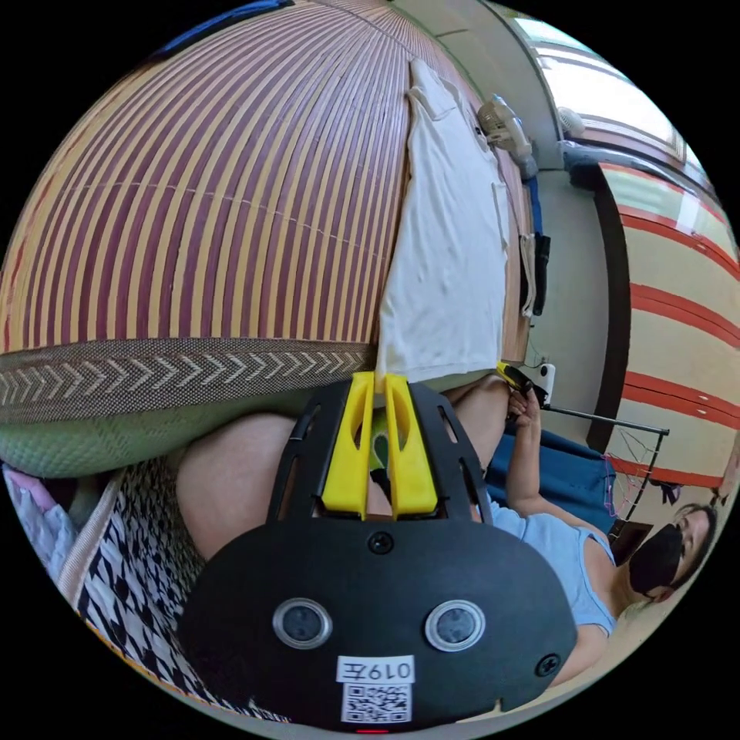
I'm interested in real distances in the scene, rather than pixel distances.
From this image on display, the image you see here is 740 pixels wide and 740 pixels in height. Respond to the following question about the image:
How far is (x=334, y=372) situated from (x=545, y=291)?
131.5cm

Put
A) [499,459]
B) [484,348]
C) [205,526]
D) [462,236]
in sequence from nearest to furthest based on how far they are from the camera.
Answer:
1. [205,526]
2. [462,236]
3. [484,348]
4. [499,459]

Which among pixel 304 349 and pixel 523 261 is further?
pixel 523 261

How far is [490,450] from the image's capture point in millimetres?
702

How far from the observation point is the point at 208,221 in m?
0.085

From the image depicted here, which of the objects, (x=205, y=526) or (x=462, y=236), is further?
(x=462, y=236)

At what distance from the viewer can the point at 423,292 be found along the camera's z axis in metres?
0.271

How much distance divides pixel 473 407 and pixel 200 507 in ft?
2.567

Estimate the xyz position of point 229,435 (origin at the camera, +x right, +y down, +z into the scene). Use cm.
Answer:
(-11.0, 4.4, 13.9)

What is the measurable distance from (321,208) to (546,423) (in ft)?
6.862

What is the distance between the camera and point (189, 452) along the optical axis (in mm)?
133

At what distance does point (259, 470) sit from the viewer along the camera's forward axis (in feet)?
0.406

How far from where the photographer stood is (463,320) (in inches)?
16.04

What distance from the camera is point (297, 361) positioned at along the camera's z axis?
6.44 inches

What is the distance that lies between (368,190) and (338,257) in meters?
0.085

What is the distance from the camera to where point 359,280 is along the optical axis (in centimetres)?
19.0

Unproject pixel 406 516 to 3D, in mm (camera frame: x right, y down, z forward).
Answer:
(11, 45, 61)

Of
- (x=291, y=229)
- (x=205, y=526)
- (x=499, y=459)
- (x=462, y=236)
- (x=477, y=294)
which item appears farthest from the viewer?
(x=499, y=459)

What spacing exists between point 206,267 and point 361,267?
13.3 centimetres

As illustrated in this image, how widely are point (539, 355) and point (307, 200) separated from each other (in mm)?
2105

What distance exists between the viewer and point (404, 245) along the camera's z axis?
21.1cm

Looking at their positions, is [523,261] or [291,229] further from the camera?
[523,261]

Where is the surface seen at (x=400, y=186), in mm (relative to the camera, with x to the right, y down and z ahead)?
(31, -221, 194)
